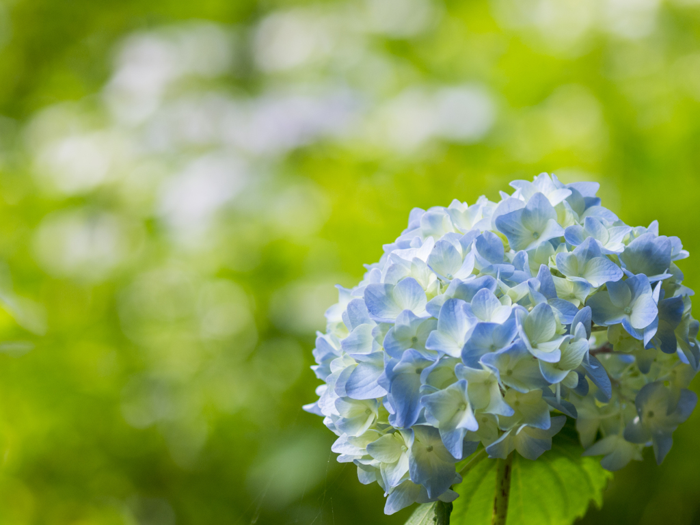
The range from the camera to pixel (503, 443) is 290mm.
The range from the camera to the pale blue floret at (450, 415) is 275mm.
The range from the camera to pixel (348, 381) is 298mm.
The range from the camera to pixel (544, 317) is 281mm.
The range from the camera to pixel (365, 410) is 306mm.
